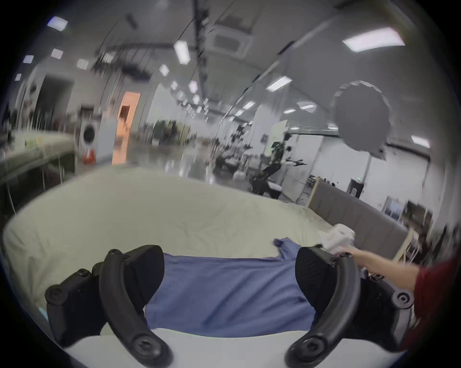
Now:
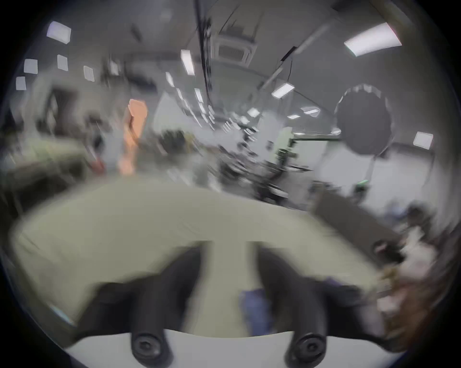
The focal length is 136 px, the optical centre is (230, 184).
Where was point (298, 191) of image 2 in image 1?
[294, 185]
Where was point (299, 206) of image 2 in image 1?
[296, 201]
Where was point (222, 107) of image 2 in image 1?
[217, 99]
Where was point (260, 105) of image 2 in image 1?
[255, 98]
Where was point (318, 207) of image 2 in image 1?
[316, 202]
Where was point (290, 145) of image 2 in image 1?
[286, 139]
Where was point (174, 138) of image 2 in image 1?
[167, 130]
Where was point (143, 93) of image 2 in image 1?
[135, 82]
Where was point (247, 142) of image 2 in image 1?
[242, 135]
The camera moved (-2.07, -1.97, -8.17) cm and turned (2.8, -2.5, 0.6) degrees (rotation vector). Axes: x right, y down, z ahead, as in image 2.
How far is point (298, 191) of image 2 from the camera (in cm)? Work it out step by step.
In image 1: (294, 185)
Lens distortion: too large to triangulate
Depth by eye ~ 326.9 cm
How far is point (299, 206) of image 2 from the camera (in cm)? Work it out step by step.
In image 1: (296, 201)
Lens distortion: too large to triangulate
Depth by eye ~ 307.2 cm
